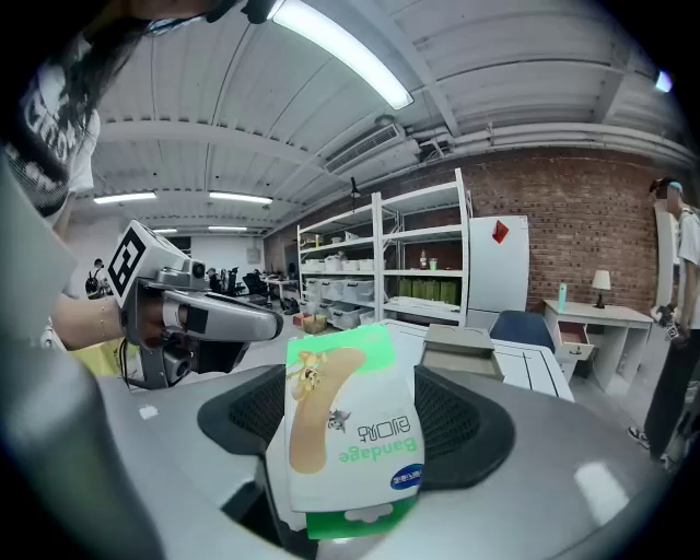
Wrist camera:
quick q: the spot at pixel (454, 291) farther from cam than the container at pixel (459, 351)? (Y/N) -> Y
Compute the depth of the spot at pixel (421, 225) in camera coordinates. -> Around 2.17 metres.
Along the viewing direction, how far away is the spot at pixel (337, 272)? -> Roughly 2.56 metres from the viewpoint.
The spot at pixel (226, 243) and the spot at pixel (333, 259): which is further from the camera? -> I think the spot at pixel (226, 243).
Order the spot at pixel (237, 197) and the spot at pixel (381, 230) by distance to the camera: which is closest? -> It's the spot at pixel (381, 230).
Let me check the distance from the spot at pixel (333, 259) to the container at pixel (459, 351). -> roughly 2.34 metres
